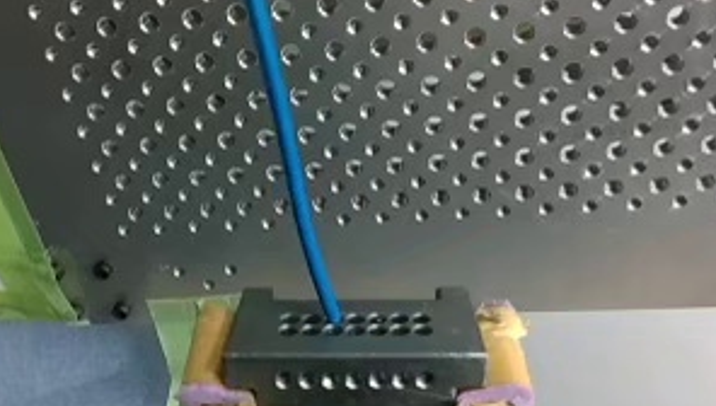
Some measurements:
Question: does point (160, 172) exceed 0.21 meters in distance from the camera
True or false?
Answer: true

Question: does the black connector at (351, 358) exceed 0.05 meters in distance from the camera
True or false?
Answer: true

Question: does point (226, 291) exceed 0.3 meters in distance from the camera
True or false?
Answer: true

